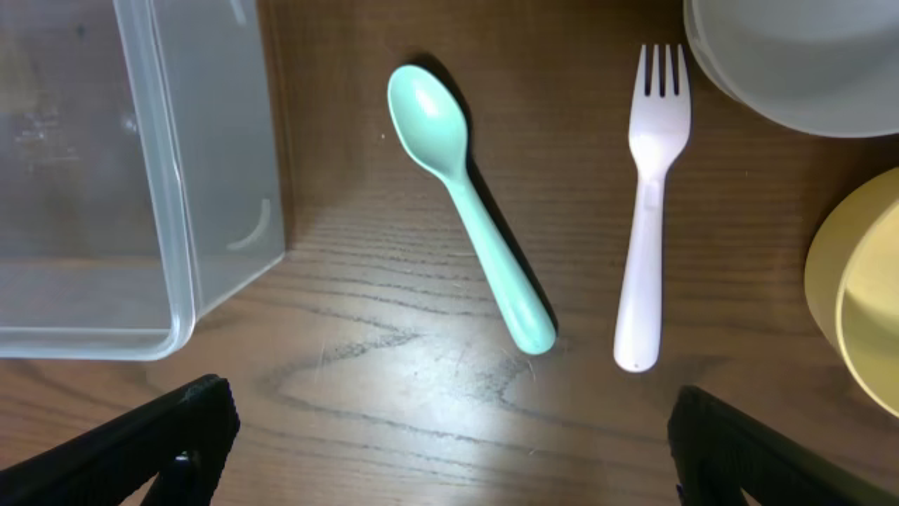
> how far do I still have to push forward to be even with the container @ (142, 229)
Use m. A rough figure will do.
The container @ (142, 229) is 0.18m ahead.
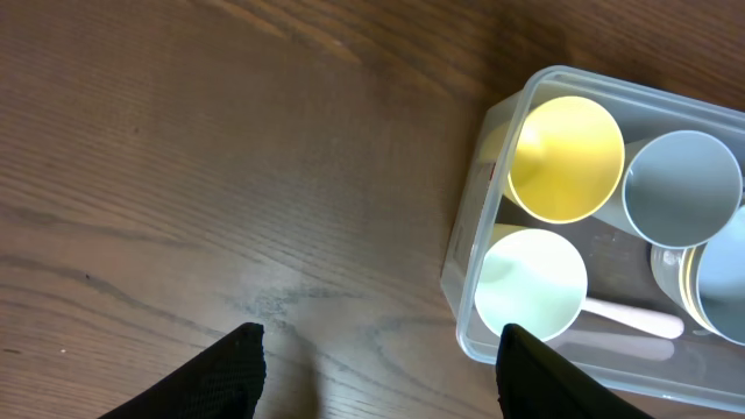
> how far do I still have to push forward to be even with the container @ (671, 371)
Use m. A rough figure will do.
The container @ (671, 371) is 0.14m ahead.
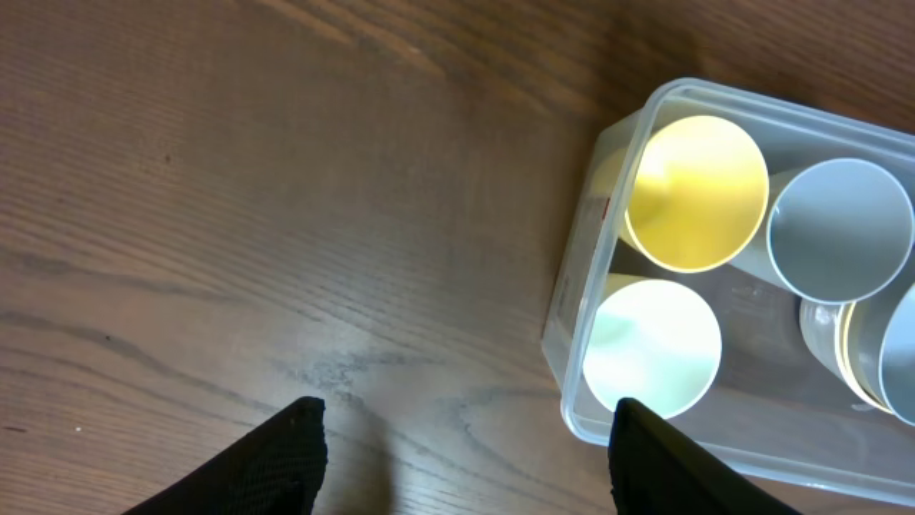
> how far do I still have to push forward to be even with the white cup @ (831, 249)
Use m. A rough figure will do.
The white cup @ (831, 249) is 0.17m ahead.
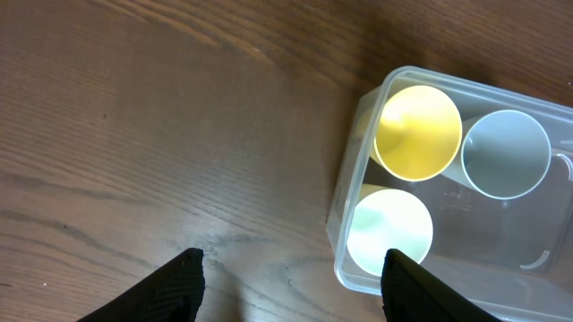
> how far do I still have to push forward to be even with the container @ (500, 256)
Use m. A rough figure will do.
The container @ (500, 256) is 0.20m ahead.
